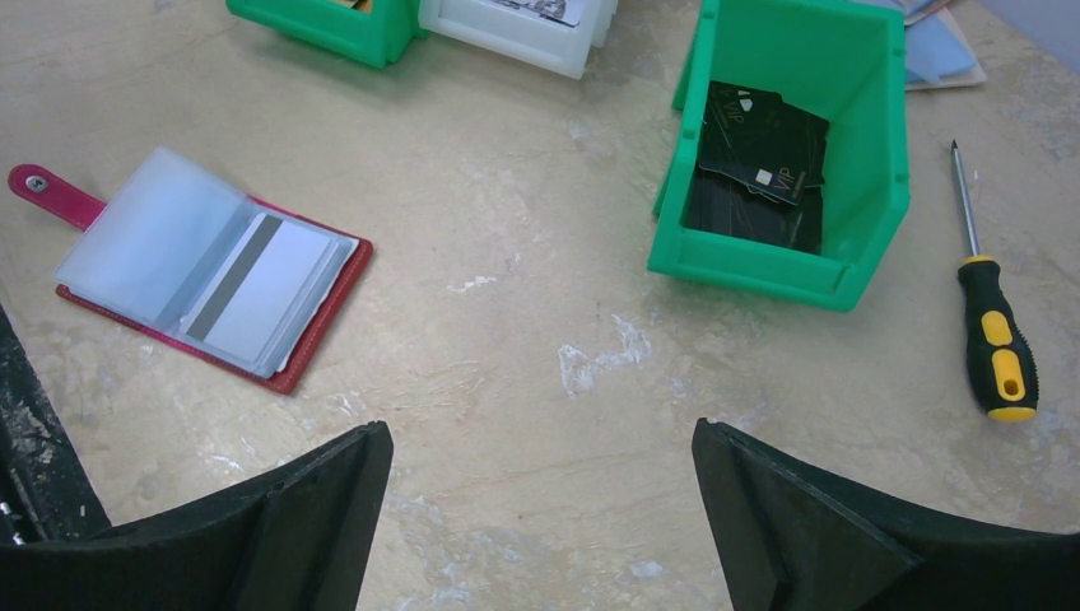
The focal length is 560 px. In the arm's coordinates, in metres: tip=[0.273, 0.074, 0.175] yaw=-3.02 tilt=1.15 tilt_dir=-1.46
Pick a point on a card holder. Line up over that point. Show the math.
Card holder: pixel (35, 183)
Spot straight below the gripper: (535, 460)
Gap right in the image ≈ -0.298 m
Gap up in the image ≈ 0.153 m
Image right, in the arm's axes = (cos(yaw), sin(yaw)) = (cos(-3.02), sin(-3.02)) = (-0.993, -0.121)
Image up, in the arm's axes = (-sin(yaw), cos(yaw)) = (0.121, -0.993)
Move = gap right * image right + gap up * image up = -0.298 * (-0.993, -0.121) + 0.153 * (0.121, -0.993) = (0.314, -0.116) m
Target = tip + move = (0.273, 0.074) + (0.314, -0.116) = (0.587, -0.042) m
Distance to move = sqrt(0.314^2 + (-0.116)^2) = 0.335 m
Lined up to begin with (within 0.02 m)? 0.335 >= 0.02, so no
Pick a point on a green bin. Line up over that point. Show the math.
Green bin: pixel (811, 50)
Spot straight below the gripper: (535, 460)
Gap right in the image ≈ 0.174 m
Gap up in the image ≈ 0.252 m
Image right, in the arm's axes = (cos(yaw), sin(yaw)) = (cos(-3.02), sin(-3.02)) = (-0.993, -0.121)
Image up, in the arm's axes = (-sin(yaw), cos(yaw)) = (0.121, -0.993)
Move = gap right * image right + gap up * image up = 0.174 * (-0.993, -0.121) + 0.252 * (0.121, -0.993) = (-0.142, -0.271) m
Target = tip + move = (0.273, 0.074) + (-0.142, -0.271) = (0.131, -0.197) m
Distance to move = sqrt((-0.142)^2 + (-0.271)^2) = 0.306 m
Lined up to begin with (within 0.02 m)? 0.306 >= 0.02, so no
